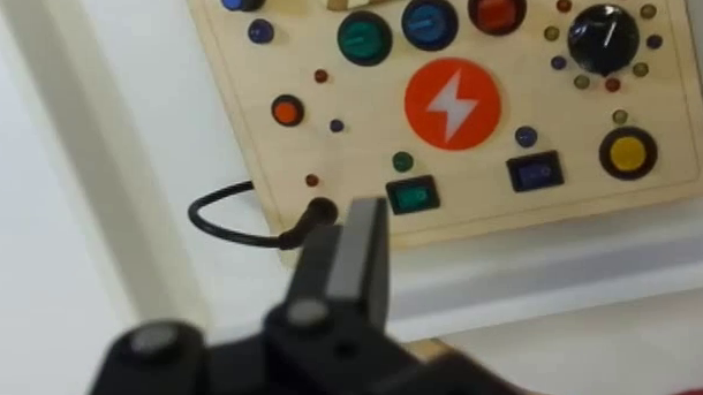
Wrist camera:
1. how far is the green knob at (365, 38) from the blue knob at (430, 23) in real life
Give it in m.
Approximately 0.027 m.
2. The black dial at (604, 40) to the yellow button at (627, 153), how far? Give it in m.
Approximately 0.051 m.
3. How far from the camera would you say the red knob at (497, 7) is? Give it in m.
Approximately 0.311 m.
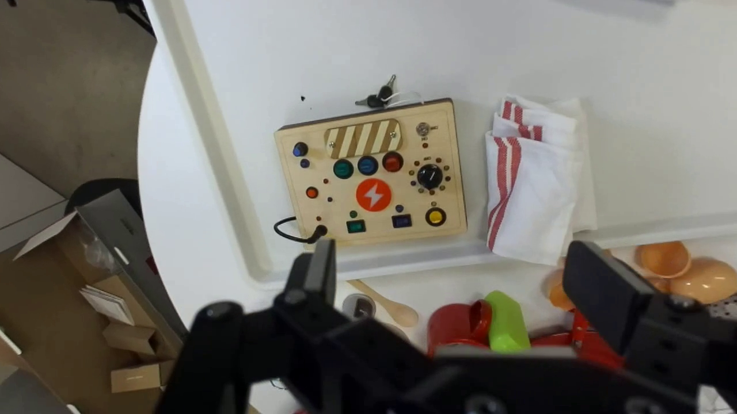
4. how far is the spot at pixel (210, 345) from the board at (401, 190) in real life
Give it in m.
Approximately 0.379 m.
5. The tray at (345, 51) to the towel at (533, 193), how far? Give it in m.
Approximately 0.240 m.
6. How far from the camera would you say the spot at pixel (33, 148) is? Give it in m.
Approximately 1.595 m.
